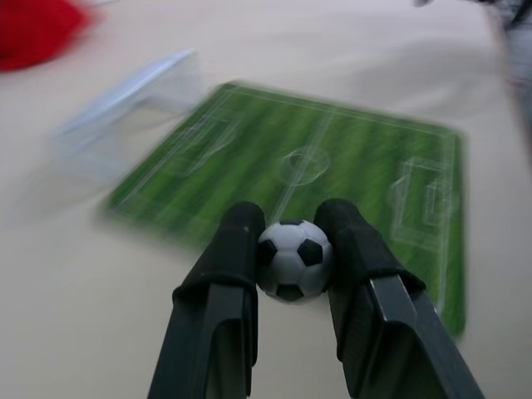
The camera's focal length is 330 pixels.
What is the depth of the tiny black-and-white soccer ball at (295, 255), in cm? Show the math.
Physical size ≈ 2.0 cm
Edges: (295, 221), (295, 301)
Apparent size = 301 - 221 = 80 px
Distance from the camera = focal length · physical size / apparent size = 330 · 2.0 / 80 = 8.2 cm
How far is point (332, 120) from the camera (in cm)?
29.8
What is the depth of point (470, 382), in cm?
5.0
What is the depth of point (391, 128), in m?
0.284
